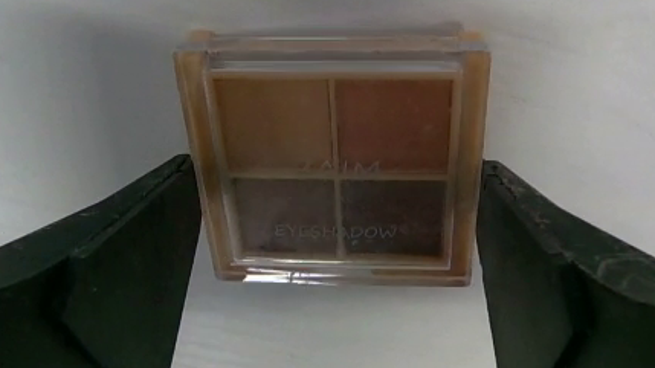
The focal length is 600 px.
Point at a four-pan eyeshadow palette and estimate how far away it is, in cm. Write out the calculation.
Pixel: (335, 161)
Opposite edges: (193, 155), (481, 155)
Span in pixels = 481 − 193 = 288 px
Physical span ≈ 6.5 cm
Distance from the camera = focal length × physical span ÷ span in pixels = 600 × 6.5 ÷ 288 = 13.5 cm
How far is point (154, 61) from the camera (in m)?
0.139
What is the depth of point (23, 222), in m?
0.159
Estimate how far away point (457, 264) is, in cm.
14.5
